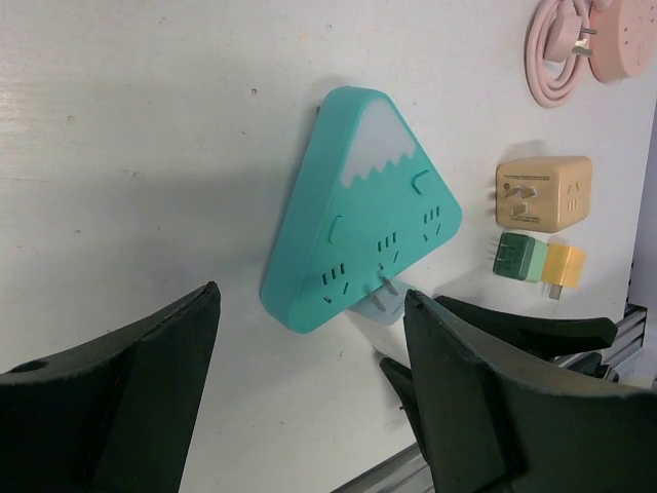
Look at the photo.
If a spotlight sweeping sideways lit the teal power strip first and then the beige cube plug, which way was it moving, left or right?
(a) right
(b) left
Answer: a
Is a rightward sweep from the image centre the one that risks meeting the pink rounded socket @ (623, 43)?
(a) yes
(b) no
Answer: a
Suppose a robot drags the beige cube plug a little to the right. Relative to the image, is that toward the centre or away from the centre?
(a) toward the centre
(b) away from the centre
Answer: b
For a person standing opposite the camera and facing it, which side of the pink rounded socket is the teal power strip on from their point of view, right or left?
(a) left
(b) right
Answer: b
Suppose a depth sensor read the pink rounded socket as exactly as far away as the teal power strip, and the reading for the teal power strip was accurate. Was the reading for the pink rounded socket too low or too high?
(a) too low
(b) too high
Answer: a
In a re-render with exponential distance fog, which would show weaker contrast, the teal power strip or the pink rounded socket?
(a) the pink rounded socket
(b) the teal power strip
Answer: a
